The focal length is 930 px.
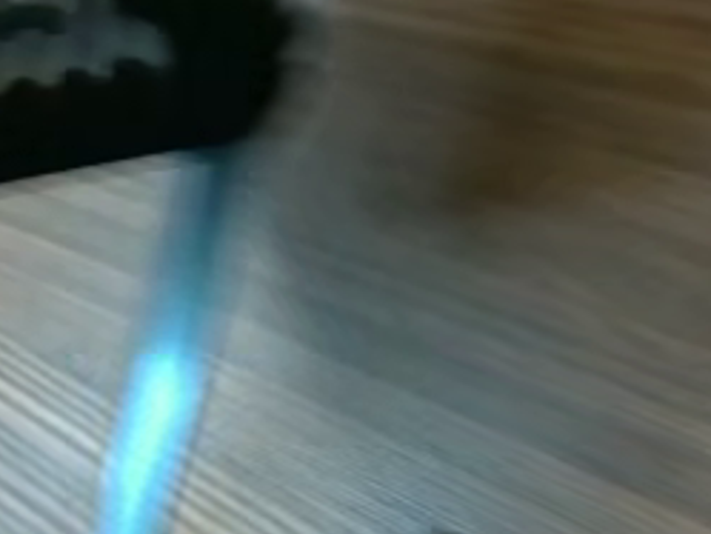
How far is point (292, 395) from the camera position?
0.232 metres

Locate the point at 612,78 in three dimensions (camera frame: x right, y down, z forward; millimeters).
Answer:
(48, -35, 185)

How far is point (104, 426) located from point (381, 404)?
9.5 cm

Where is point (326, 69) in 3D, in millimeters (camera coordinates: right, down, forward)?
(-7, -45, 214)

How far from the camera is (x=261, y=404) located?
23.7cm

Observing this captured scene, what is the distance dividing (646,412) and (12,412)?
0.195 metres

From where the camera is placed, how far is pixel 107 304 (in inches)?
10.23

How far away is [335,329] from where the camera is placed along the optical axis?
223 mm

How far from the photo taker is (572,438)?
19.8 centimetres

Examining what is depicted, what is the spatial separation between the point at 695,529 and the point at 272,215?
0.377ft

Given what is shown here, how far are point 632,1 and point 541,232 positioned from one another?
0.046 meters

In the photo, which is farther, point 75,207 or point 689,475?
point 75,207

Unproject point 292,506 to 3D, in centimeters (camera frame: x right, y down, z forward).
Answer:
(-1.7, 6.2, 23.7)

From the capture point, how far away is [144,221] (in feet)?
0.813

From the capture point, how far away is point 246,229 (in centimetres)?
23.2

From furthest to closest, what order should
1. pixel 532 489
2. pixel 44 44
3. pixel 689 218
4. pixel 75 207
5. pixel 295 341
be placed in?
pixel 75 207 → pixel 295 341 → pixel 532 489 → pixel 689 218 → pixel 44 44

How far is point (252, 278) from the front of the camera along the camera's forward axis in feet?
0.765

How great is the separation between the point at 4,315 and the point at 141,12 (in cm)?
21.2

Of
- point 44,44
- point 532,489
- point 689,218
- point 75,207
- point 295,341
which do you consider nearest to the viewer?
point 44,44

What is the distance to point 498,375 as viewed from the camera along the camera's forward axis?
205 millimetres

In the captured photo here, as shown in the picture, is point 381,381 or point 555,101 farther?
point 381,381

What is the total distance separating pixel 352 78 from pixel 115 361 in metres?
0.109

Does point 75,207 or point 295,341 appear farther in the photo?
point 75,207
